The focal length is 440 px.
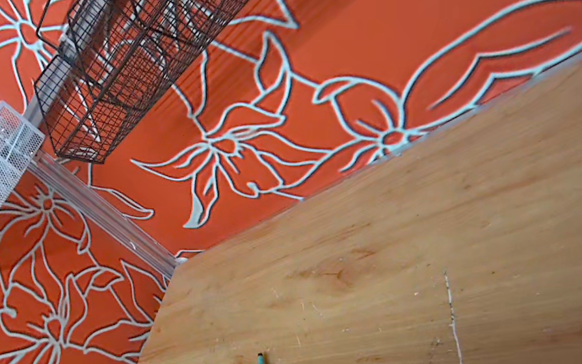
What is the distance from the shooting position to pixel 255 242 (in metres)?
0.709

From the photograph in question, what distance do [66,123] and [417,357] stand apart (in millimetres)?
604

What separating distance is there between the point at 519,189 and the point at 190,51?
36.3 centimetres

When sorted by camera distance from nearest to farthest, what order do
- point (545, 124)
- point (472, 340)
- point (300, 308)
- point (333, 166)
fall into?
1. point (472, 340)
2. point (545, 124)
3. point (300, 308)
4. point (333, 166)

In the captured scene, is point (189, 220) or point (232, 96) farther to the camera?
point (189, 220)

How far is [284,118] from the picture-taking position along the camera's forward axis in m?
0.646

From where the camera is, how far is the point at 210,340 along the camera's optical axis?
61.6 cm

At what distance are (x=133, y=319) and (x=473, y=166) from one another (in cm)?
61.8

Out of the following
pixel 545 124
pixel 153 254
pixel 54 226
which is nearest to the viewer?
pixel 545 124

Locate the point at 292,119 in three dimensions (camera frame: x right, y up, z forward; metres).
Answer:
(-0.006, 0.077, 0.644)

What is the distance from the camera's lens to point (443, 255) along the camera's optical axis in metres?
0.453

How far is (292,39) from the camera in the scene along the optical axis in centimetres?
57.4

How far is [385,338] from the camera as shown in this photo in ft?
1.406

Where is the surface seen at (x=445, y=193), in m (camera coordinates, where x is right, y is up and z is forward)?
(0.143, -0.015, 0.508)

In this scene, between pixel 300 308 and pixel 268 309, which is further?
pixel 268 309

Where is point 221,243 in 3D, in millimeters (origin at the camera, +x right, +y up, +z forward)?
(-127, -104, 796)

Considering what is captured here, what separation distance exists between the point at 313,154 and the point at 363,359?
0.314 meters

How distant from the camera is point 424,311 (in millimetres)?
423

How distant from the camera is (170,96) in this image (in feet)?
2.134

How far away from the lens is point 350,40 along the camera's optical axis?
0.569 m

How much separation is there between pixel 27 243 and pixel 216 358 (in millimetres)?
415

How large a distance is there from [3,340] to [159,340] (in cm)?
26.8
